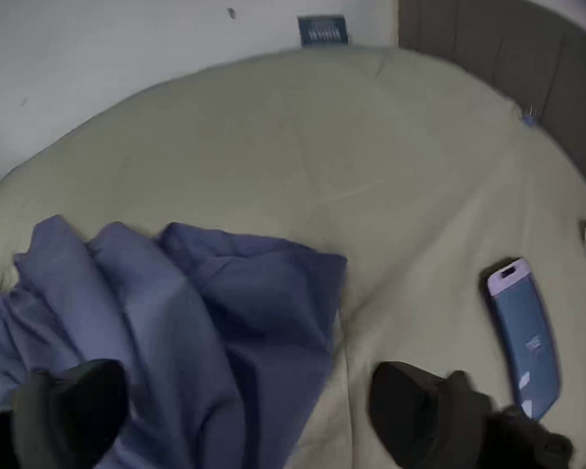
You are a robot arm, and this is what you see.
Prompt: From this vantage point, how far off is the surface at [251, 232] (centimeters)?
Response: 19.9

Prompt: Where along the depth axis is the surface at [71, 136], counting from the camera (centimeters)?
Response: 50.4

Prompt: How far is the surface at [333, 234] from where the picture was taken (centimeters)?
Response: 19.2

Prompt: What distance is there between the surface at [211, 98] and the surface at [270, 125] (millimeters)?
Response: 198

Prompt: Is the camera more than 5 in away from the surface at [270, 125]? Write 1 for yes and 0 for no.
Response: 1

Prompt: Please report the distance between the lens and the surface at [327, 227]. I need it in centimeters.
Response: 19.6

